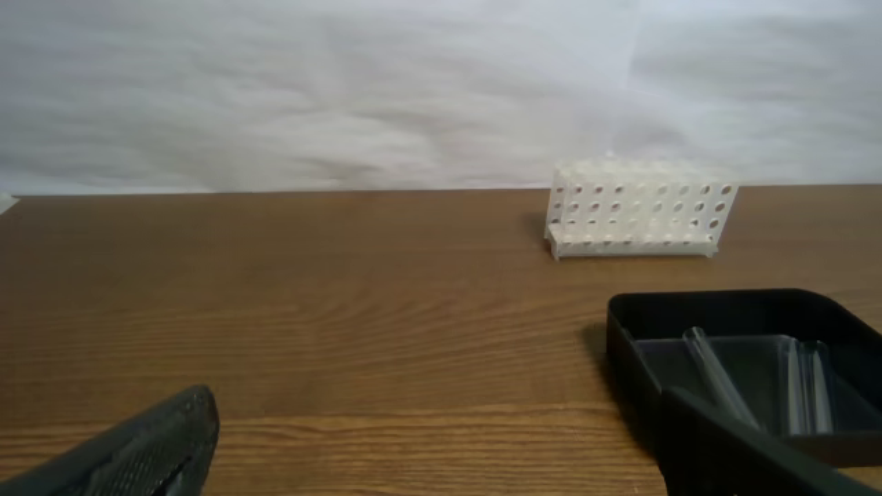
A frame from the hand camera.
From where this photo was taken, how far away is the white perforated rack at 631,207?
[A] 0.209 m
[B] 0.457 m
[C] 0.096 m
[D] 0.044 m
B
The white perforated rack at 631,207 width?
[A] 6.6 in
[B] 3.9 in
B
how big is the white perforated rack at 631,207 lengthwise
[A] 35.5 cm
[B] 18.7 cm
B
